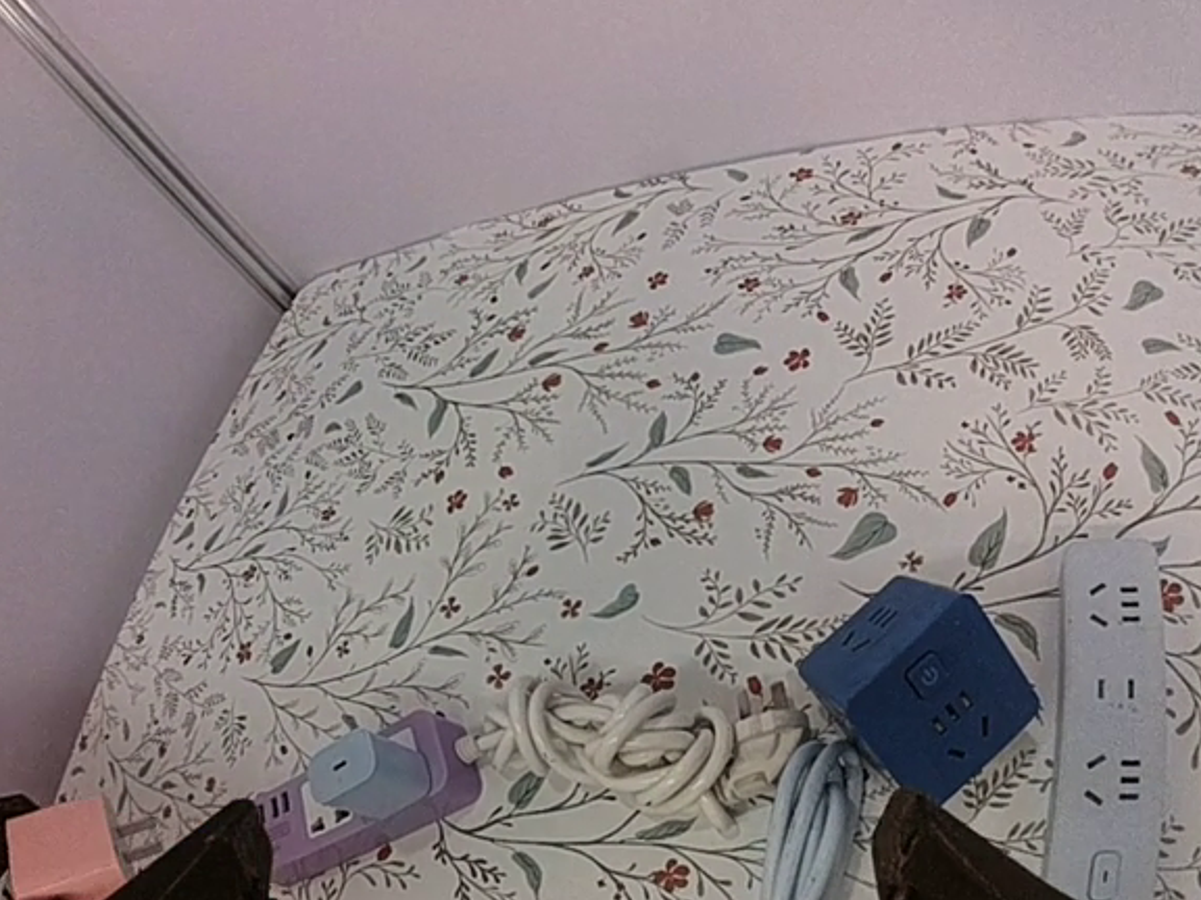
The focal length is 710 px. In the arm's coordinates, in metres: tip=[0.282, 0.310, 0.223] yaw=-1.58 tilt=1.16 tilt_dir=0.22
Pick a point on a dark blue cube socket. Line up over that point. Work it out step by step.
Dark blue cube socket: at (920, 676)
Going straight down, the gripper lands at: (798, 894)
Offset right in the picture: about 0.056 m
Offset up in the picture: about 0.060 m
Picture right, in the arm's axes = (cos(yaw), sin(yaw)) = (cos(-1.58), sin(-1.58)) = (-0.009, -1.000)
Picture up, in the arm's axes = (-sin(yaw), cos(yaw)) = (1.000, -0.009)
Move = offset right * picture right + offset up * picture up = 0.056 * (-0.009, -1.000) + 0.060 * (1.000, -0.009) = (0.059, -0.057) m
Goal = tip + move = (0.282, 0.310) + (0.059, -0.057) = (0.341, 0.253) m
Distance to move = sqrt(0.059^2 + (-0.057)^2) = 0.082 m
Lined up already (within 0.02 m)? 0.082 >= 0.02, so no
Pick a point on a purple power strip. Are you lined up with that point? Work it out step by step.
Purple power strip: at (313, 836)
Going straight down, the gripper lands at: (798, 894)
Offset right in the picture: about -0.249 m
Offset up in the picture: about 0.042 m
Picture right, in the arm's axes = (cos(yaw), sin(yaw)) = (cos(-1.58), sin(-1.58)) = (-0.009, -1.000)
Picture up, in the arm's axes = (-sin(yaw), cos(yaw)) = (1.000, -0.009)
Move = offset right * picture right + offset up * picture up = -0.249 * (-0.009, -1.000) + 0.042 * (1.000, -0.009) = (0.044, 0.249) m
Goal = tip + move = (0.282, 0.310) + (0.044, 0.249) = (0.326, 0.559) m
Distance to move = sqrt(0.044^2 + 0.249^2) = 0.253 m
Lined up (within 0.02 m)? 0.253 >= 0.02, so no
